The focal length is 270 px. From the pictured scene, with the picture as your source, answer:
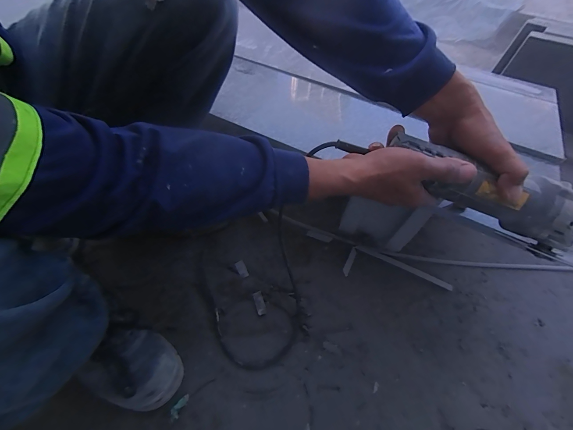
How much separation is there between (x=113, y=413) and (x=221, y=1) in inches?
25.12

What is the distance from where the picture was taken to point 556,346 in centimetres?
51.0

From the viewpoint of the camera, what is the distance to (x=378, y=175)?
0.992 ft

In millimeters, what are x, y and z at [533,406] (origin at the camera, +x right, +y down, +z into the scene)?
(407, 315, 451)

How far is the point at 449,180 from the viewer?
0.316 meters

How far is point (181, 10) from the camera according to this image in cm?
35.0

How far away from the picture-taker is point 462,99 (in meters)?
0.322

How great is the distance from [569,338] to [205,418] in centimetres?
67.9

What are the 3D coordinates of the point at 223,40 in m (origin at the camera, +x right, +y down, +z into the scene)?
(-0.092, -0.253, 0.398)

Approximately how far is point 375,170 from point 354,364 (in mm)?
373

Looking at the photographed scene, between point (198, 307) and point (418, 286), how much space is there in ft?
1.457

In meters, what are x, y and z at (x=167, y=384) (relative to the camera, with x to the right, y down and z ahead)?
(-0.185, 0.264, 0.420)

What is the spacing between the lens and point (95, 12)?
1.122 feet

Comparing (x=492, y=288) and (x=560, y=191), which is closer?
(x=560, y=191)

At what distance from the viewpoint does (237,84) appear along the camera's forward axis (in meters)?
0.609

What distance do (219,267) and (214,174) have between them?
342 mm

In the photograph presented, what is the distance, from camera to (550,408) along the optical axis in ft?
1.477

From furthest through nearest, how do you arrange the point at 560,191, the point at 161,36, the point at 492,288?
the point at 492,288
the point at 161,36
the point at 560,191

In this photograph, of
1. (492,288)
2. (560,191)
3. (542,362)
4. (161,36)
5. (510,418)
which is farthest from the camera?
(492,288)

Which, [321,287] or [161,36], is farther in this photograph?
[321,287]

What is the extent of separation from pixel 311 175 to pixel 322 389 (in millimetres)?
391

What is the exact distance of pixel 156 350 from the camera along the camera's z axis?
436 mm

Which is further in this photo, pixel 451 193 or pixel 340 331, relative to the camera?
pixel 340 331
